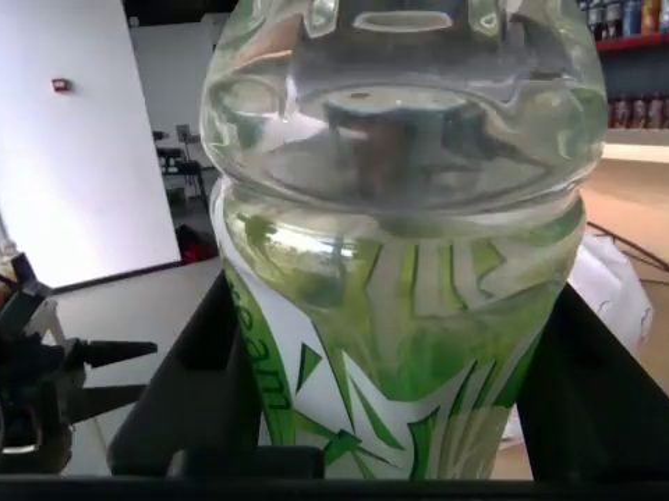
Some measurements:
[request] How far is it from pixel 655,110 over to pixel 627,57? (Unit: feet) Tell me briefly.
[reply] Going straight from pixel 655,110 to pixel 627,57 covers 1.6 feet.
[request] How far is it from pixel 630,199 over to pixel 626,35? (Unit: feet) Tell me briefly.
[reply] Going straight from pixel 630,199 to pixel 626,35 covers 5.9 feet.
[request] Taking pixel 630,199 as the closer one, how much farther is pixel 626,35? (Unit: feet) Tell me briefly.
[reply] Taking pixel 630,199 as the reference, pixel 626,35 is farther away by 4.3 feet.
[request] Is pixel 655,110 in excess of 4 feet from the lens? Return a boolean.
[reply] True
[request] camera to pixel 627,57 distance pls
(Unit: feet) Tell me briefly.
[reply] The camera is separated from pixel 627,57 by 7.2 feet.
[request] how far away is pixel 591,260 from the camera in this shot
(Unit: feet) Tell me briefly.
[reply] Pixel 591,260 has a depth from the camera of 1.4 feet.
